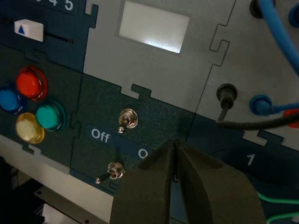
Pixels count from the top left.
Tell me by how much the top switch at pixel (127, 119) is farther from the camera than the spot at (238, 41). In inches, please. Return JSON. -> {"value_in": 1.6}
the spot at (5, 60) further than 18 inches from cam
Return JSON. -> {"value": false}
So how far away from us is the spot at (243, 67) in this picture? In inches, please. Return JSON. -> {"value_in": 5.0}
